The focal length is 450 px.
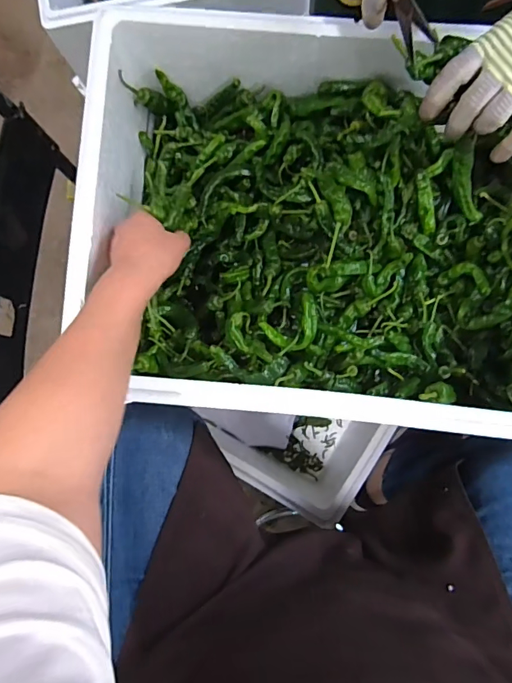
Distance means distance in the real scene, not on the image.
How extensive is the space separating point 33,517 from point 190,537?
262 millimetres

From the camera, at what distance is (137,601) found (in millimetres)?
441

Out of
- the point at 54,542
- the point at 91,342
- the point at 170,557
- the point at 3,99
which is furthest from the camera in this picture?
the point at 3,99

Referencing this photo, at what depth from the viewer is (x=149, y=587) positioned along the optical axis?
1.470 ft

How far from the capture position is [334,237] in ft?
1.977

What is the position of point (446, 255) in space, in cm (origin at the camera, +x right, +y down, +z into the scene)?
(27.0, -11.6, 64.1)

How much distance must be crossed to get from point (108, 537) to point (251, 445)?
0.456 meters

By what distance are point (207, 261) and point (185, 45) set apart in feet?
0.845

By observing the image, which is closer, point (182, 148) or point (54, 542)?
point (54, 542)

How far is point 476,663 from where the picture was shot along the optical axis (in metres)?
0.359

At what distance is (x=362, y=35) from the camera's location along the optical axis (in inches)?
20.42

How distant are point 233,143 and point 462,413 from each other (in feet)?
1.466

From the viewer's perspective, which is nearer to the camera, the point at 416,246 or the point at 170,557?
the point at 170,557

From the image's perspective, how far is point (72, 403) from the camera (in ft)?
1.079

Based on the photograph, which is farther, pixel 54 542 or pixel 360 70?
pixel 360 70

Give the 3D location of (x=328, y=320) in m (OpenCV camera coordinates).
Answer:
(0.104, -0.024, 0.643)

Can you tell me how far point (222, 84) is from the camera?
2.063 feet

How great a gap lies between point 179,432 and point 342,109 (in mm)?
444

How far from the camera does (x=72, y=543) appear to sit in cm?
25.8

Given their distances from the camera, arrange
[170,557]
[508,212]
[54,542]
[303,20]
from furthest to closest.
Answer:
[508,212], [303,20], [170,557], [54,542]

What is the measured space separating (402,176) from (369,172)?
0.203ft

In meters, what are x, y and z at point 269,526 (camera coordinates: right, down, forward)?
(0.034, 0.491, 1.113)

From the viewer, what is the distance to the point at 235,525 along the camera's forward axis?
0.512m
